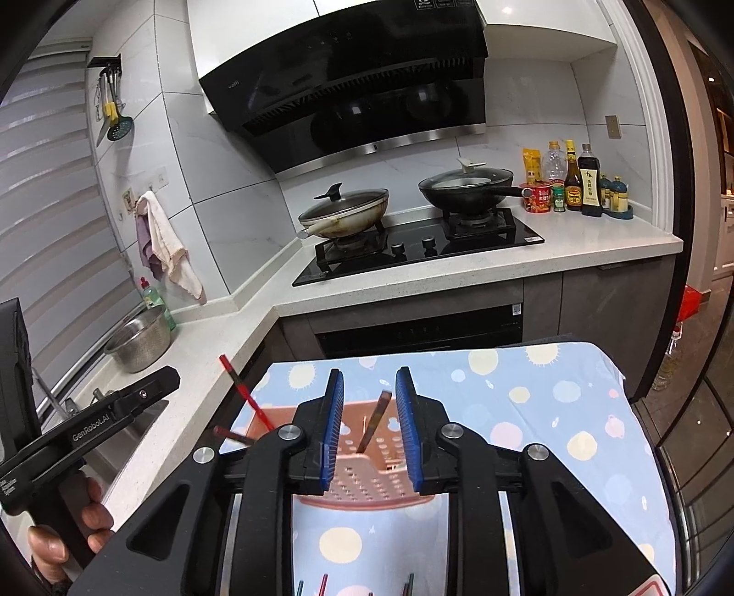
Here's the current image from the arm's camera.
What is the distance between the camera and the red chopstick at 246,394 in centimetres?
28.8
What is the distance between the camera and the spot at pixel 418,410 in centimetres?
8.7
What is the distance between the camera and the spot at pixel 301,175 in centimetres?
113.9
What is the distance between the camera and the basket at 367,482 in centimetres?
25.0
What is the distance between the camera and the spot at pixel 211,185 in centimetres?
73.2
What is the distance between the camera and the spot at pixel 393,80 in centimetres?
70.7
depth of the spot at pixel 463,277
Use centimetres.
65.2
For this image, determine the depth of the spot at pixel 398,236. Use centimetres.
100.3
